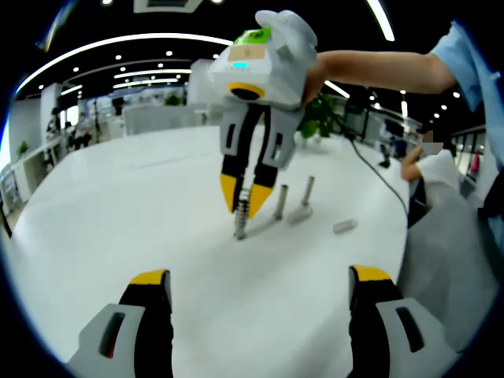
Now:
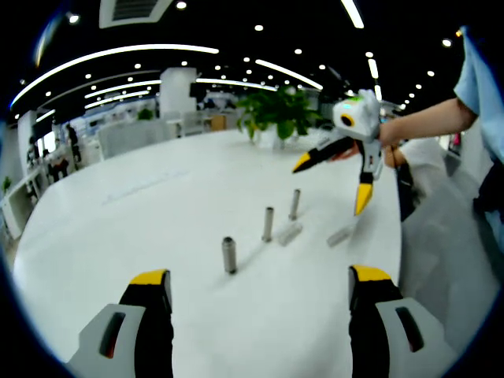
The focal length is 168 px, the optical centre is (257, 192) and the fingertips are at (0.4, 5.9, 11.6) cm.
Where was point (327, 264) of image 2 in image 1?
[332, 251]
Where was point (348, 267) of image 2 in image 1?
[349, 267]
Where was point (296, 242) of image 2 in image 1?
[304, 225]
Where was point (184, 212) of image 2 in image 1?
[202, 187]
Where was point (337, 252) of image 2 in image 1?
[342, 240]
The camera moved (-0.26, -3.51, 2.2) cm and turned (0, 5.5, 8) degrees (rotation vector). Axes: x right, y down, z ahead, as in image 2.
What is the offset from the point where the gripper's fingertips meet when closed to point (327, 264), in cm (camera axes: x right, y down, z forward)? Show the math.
Match in image 1: (332, 251)
Lens distortion: too large to triangulate
Depth by eye: about 20.7 cm
Right of the camera: about 10.0 cm
Down from the camera: about 10.2 cm
Offset = (right, down, depth) - fingertips = (10.0, 10.2, 20.7) - (0.4, 5.9, 11.6) = (9.6, 4.3, 9.1) cm
Between the fingers? no
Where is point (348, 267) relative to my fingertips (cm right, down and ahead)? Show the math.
Match in image 1: (349, 267)
Lens distortion: too large to triangulate
Depth by eye: about 20.0 cm
Right of the camera: about 13.2 cm
Down from the camera: about 10.8 cm
Offset = (right, down, depth) - fingertips = (13.2, 10.8, 20.0) - (0.4, 5.9, 11.6) = (12.8, 4.9, 8.4) cm
Between the fingers? no
